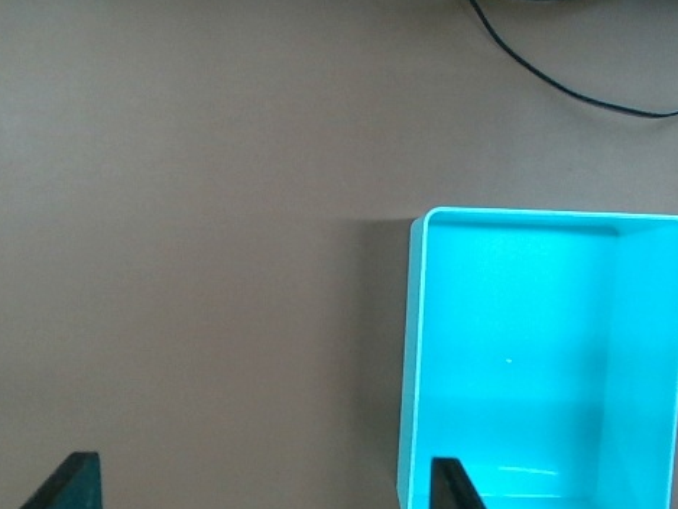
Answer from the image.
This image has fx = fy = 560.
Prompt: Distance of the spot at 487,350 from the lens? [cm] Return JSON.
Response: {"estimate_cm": 60.3}

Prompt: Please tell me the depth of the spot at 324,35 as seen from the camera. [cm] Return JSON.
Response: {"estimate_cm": 56.8}

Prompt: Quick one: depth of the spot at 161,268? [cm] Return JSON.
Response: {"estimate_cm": 56.8}

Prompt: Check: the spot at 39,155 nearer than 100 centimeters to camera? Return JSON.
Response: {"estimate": true}

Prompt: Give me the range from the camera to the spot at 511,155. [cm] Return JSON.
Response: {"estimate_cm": 59.2}

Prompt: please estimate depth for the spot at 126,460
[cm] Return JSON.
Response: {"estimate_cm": 57.6}

